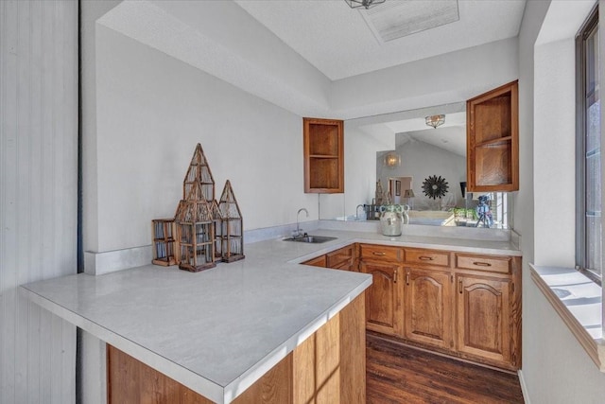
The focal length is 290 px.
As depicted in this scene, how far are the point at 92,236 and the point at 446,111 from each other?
3.01m

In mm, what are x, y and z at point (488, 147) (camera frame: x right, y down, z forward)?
(1566, -462, 2438)

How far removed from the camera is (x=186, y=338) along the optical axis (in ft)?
2.80

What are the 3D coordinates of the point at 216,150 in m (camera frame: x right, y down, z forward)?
(-0.66, -0.39, 2.21)

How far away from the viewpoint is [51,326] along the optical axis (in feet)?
4.55

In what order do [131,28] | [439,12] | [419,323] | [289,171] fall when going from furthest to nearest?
[289,171] > [419,323] > [439,12] > [131,28]

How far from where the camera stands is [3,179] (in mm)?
1281

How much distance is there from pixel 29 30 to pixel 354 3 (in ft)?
5.75

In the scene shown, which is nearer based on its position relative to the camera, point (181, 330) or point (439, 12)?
point (181, 330)

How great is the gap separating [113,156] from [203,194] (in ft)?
1.73

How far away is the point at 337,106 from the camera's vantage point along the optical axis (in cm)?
298

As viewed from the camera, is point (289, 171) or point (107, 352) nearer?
point (107, 352)

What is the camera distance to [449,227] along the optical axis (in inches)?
114

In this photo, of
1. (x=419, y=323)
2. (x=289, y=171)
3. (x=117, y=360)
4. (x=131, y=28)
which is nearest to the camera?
(x=117, y=360)

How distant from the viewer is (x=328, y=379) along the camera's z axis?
48.5 inches

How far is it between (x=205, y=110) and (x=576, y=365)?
7.72ft

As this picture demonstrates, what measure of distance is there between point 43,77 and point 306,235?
2.21 meters

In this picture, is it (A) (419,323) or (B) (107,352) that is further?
(A) (419,323)

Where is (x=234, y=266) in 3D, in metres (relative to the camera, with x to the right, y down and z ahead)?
(-0.40, 0.38, 1.72)

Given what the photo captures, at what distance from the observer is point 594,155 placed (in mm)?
1305

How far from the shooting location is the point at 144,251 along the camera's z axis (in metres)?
1.71

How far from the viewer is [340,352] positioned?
4.39 feet

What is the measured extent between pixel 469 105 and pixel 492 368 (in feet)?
7.14
